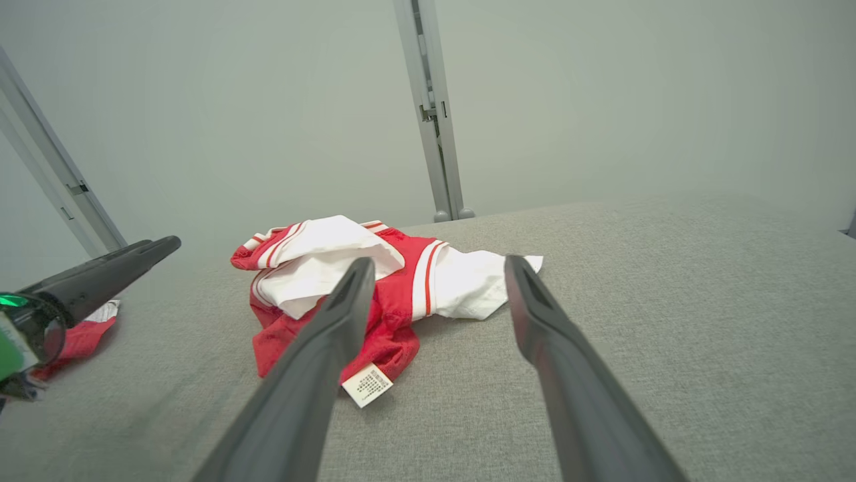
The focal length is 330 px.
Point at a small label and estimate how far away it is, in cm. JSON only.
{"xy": [370, 382], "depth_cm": 23.1}
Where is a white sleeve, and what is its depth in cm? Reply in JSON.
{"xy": [468, 272], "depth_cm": 30.5}
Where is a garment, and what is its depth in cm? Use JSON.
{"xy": [435, 280], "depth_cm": 29.7}
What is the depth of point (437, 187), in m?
0.828
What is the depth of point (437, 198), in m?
0.842
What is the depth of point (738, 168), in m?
0.717
